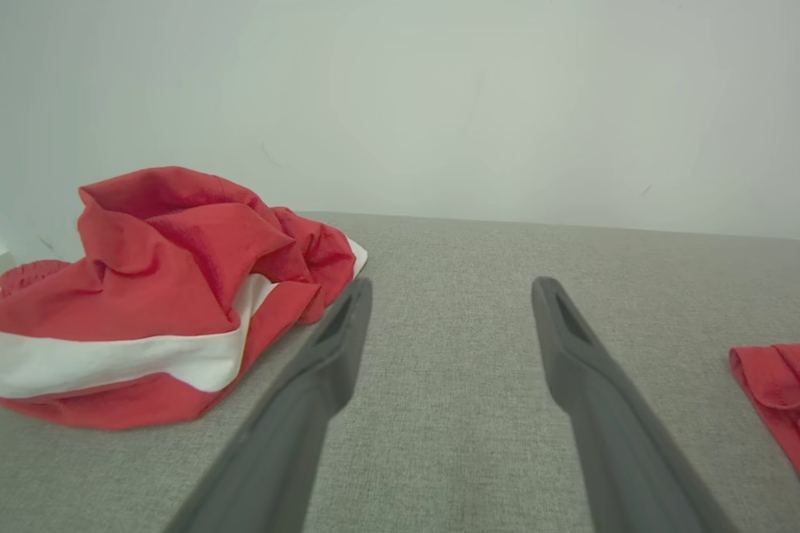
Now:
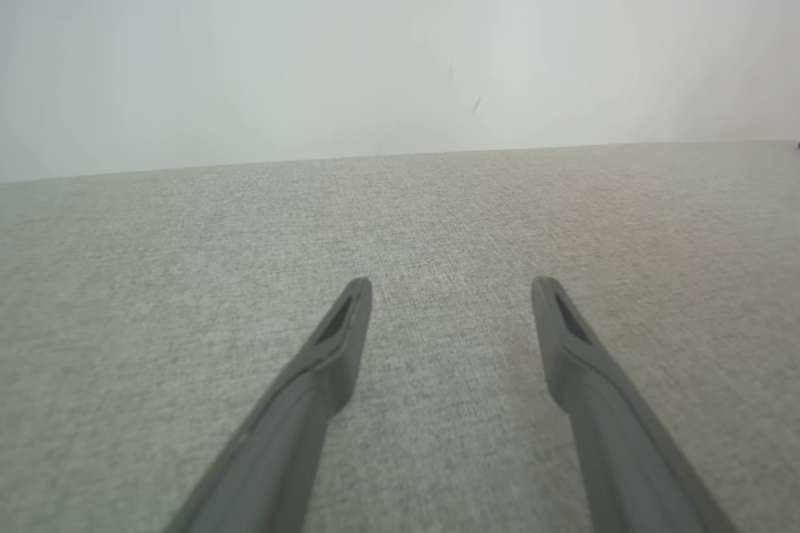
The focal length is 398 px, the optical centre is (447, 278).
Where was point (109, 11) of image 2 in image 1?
[434, 122]
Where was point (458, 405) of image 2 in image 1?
[632, 346]
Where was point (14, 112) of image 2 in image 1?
[368, 170]
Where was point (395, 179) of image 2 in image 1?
[598, 248]
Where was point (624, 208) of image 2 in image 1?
[737, 287]
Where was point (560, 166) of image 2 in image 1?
[704, 254]
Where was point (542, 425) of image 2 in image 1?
[664, 359]
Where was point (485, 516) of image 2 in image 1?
[640, 375]
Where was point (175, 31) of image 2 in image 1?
[465, 135]
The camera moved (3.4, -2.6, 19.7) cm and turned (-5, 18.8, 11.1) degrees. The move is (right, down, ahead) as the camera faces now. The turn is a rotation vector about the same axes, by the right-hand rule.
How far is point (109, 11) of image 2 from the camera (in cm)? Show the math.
Match in image 1: (434, 122)
Lens distortion: too large to triangulate
Depth ≈ 30.7 cm
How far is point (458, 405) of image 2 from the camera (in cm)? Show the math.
Match in image 1: (632, 346)
Lens distortion: small
Without the rotation = (632, 346) rotated by (5, -18.8, -11.1) degrees = (495, 285)
Disparity in y = 285 - 405 = -120 px
Pixels from centre = 285 - 278 = 7 px
Depth = (focal length × move down - pixels from centre × move ahead) / disparity = (398 × (-2.6) - 7 × 19.7) / (-120) = (-1034.8 - 137.9) / (-120) = -1172.7 / (-120) = 9.8 cm
